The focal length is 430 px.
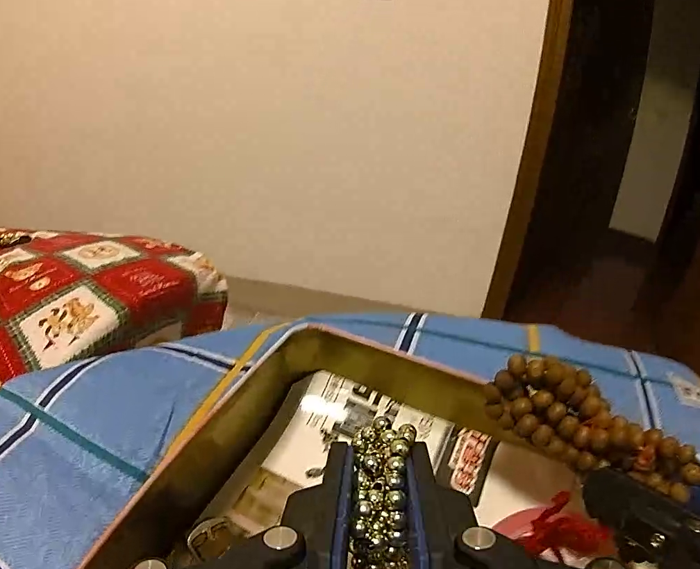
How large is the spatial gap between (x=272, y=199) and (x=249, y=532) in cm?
116.6

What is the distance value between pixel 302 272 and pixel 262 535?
4.158 ft

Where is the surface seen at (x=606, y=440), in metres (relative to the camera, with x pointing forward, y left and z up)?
(0.114, -0.083, -0.048)

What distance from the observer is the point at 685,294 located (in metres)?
1.243

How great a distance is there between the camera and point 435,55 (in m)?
0.974

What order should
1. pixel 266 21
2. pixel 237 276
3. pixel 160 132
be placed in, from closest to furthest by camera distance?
1. pixel 266 21
2. pixel 160 132
3. pixel 237 276

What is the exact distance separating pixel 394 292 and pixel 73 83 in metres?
1.334

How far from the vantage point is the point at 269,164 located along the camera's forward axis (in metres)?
1.187

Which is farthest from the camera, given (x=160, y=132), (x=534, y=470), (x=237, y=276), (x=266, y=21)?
(x=237, y=276)

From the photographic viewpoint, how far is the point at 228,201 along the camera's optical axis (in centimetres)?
125.8

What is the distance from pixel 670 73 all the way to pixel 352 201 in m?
2.446

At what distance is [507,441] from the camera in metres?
0.172

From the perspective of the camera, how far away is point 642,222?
95.95 inches

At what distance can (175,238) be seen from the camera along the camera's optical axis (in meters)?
1.348

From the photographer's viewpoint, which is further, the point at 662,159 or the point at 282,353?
the point at 662,159

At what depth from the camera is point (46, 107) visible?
3.868 ft

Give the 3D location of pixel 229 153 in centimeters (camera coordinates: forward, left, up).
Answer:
(118.7, 35.3, 39.3)

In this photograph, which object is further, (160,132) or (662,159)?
(662,159)

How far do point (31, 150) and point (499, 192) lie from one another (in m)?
1.671

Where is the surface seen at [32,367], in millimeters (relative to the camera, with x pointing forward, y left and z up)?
(225, 215, -46)

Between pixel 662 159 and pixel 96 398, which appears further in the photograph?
pixel 662 159

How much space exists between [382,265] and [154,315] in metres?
0.977

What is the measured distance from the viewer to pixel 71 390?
17.9cm
